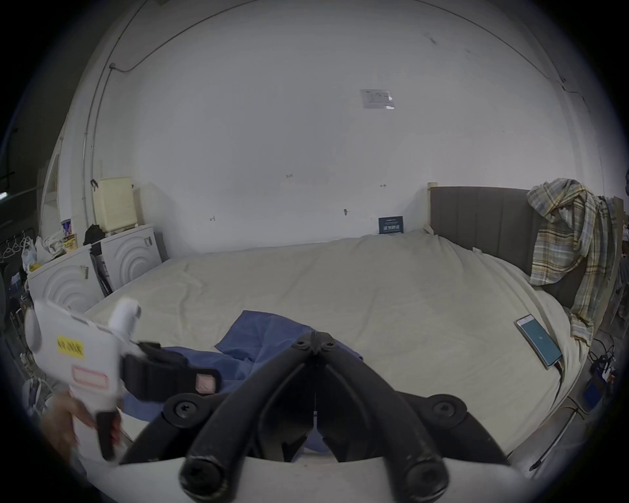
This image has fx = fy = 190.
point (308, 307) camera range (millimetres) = 501
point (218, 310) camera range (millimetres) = 514
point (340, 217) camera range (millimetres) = 1209
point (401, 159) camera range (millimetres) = 1059
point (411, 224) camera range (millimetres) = 1180
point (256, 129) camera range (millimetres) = 1063
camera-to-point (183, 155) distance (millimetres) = 1129
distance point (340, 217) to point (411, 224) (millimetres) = 505
